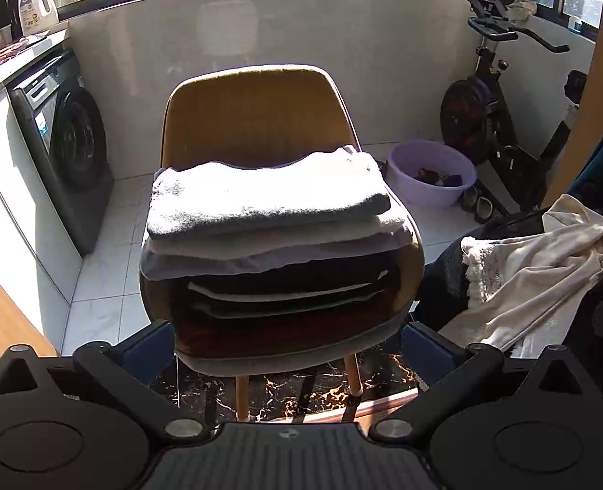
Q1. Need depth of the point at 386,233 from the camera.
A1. About 60.4 cm

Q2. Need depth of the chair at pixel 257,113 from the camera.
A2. About 76.1 cm

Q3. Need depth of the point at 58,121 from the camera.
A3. About 109.1 cm

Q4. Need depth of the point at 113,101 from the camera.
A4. About 145.9 cm

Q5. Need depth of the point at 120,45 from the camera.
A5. About 129.5 cm

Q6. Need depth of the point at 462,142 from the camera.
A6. About 165.2 cm

